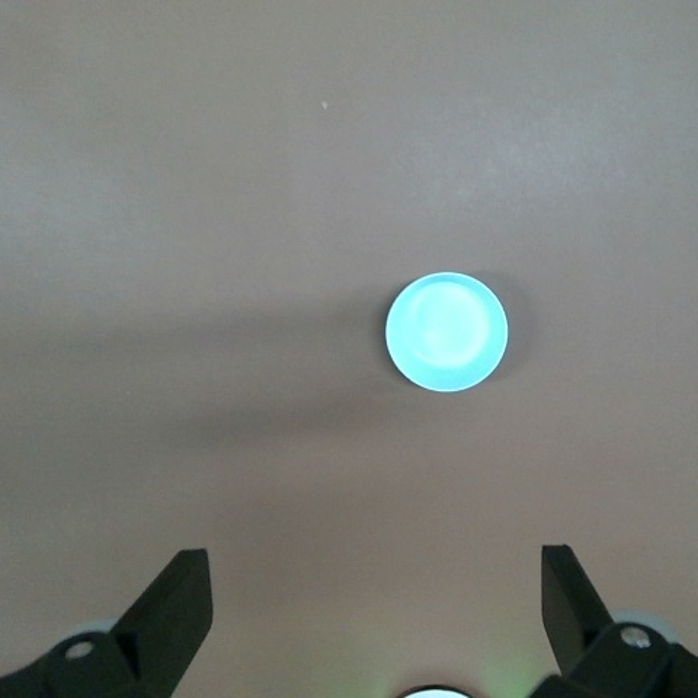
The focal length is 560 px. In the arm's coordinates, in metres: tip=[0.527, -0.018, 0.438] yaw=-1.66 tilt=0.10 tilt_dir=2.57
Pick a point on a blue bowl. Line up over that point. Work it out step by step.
Blue bowl: pixel (447, 320)
Spot straight below the gripper: (418, 322)
Error right in the image ~ 0.030 m
Error up in the image ~ 0.003 m
Image right, in the arm's axes = (cos(yaw), sin(yaw)) = (cos(-1.66), sin(-1.66)) = (-0.089, -0.996)
Image up, in the arm's axes = (-sin(yaw), cos(yaw)) = (0.996, -0.089)
Move = error right * image right + error up * image up = 0.030 * (-0.089, -0.996) + 0.003 * (0.996, -0.089) = (0.000, -0.030) m
Goal = tip + move = (0.527, -0.018) + (0.000, -0.030) = (0.527, -0.048) m
Length of the move = sqrt(0.000**2 + (-0.030)**2) = 0.030 m
Lined up to begin with (within 0.02 m)? 0.030 >= 0.02, so no
